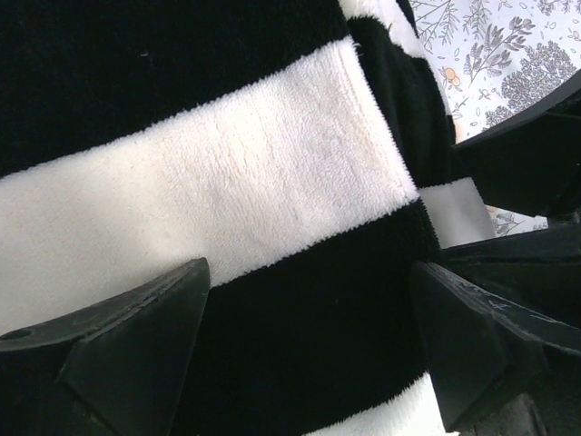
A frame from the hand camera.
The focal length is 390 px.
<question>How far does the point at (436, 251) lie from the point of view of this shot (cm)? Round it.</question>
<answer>15 cm.</answer>
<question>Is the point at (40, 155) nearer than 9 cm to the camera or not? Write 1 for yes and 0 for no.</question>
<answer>0</answer>
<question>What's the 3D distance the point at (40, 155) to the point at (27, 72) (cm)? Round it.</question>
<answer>3 cm.</answer>
